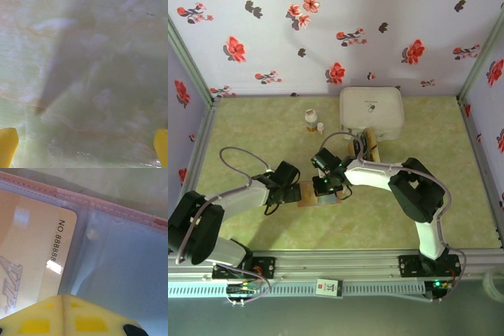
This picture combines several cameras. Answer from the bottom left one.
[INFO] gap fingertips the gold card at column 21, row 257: 3.3 centimetres.
